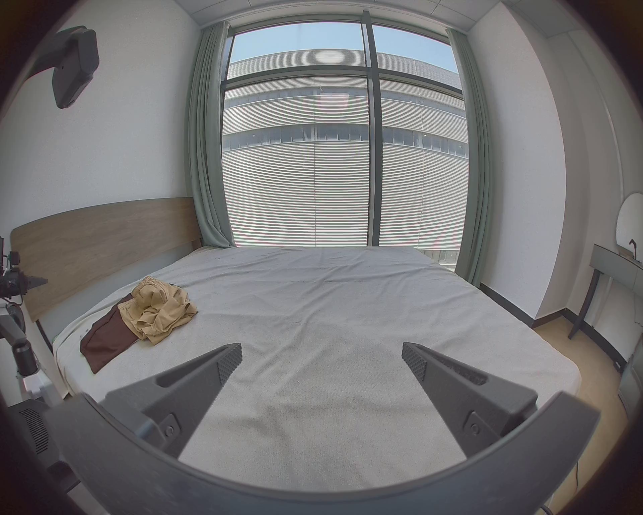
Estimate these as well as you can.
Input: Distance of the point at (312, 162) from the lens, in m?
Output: Roughly 1.39 meters.
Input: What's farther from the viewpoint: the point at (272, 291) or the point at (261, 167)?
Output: It would be the point at (261, 167).
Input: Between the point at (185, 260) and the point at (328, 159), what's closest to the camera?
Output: The point at (185, 260) is in front.
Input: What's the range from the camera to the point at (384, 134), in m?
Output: Close to 1.22 meters.
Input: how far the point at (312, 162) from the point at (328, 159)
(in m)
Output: I get 0.14 meters.
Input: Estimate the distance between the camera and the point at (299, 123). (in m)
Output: Roughly 1.28 meters.
